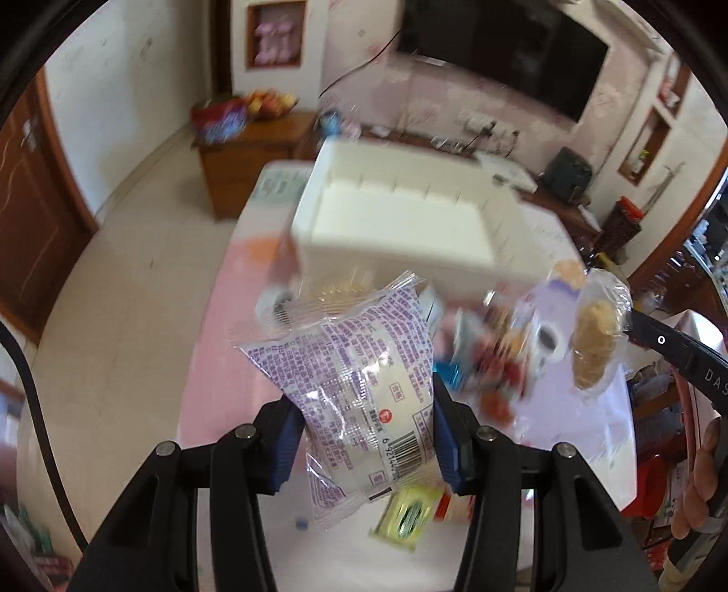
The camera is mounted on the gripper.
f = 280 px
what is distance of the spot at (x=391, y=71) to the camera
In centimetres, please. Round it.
Around 102 cm.
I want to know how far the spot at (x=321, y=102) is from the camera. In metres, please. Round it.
Its depth is about 1.19 m.
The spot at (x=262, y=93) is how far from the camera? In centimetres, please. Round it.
Roughly 93 cm from the viewpoint.
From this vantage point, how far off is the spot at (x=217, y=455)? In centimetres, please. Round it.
I'd say 6 cm.
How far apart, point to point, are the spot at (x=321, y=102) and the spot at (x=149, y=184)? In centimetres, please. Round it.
Estimated: 139 cm.
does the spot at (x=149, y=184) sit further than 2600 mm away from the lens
no
